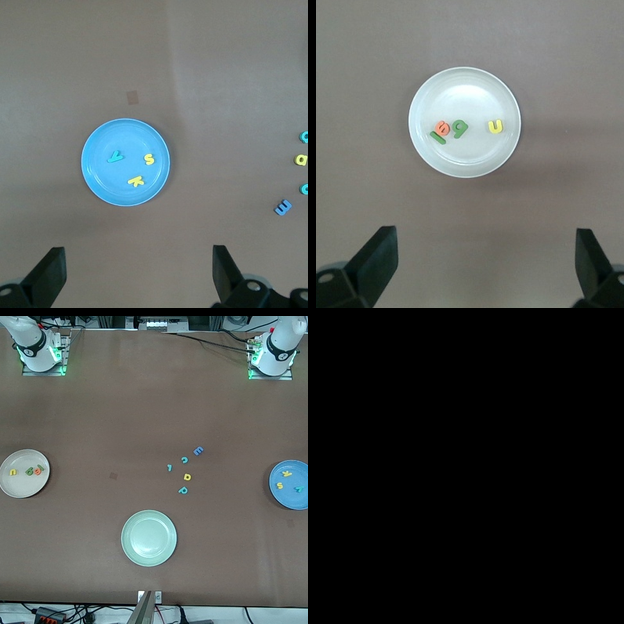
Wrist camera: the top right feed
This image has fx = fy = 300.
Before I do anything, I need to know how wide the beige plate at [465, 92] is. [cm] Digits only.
19.9
